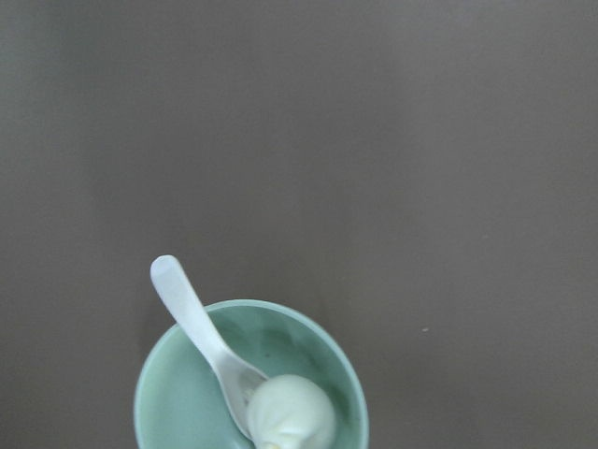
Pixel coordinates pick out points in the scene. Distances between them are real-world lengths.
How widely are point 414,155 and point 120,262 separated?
236mm

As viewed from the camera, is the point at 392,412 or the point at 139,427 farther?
the point at 392,412

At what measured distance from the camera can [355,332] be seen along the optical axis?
315 millimetres

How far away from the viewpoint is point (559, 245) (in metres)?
0.294

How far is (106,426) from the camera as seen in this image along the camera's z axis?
334 mm

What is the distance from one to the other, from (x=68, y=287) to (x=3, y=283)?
0.184ft

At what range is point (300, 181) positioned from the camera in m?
0.321

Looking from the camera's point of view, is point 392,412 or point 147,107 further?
point 147,107

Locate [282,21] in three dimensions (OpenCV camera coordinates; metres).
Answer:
(-0.013, -0.152, 0.325)

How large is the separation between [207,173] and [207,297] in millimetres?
94

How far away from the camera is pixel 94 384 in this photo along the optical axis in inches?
13.16

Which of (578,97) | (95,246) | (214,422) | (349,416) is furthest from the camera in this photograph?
(95,246)

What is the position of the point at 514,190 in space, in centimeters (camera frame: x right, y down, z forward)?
(15.0, -2.3, 30.3)

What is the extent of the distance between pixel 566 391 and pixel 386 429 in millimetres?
124

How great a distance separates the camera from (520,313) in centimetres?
29.4

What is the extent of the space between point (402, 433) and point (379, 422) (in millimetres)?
17

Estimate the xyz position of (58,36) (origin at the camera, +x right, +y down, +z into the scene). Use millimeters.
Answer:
(-192, -149, 343)

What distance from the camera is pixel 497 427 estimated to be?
0.297 meters

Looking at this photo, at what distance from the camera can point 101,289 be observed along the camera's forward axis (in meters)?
0.335

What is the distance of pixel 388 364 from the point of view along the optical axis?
1.019 ft

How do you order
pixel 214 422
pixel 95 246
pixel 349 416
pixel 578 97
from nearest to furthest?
pixel 349 416 < pixel 214 422 < pixel 578 97 < pixel 95 246

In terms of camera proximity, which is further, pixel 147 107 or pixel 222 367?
pixel 147 107

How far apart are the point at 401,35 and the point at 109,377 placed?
33.9 cm
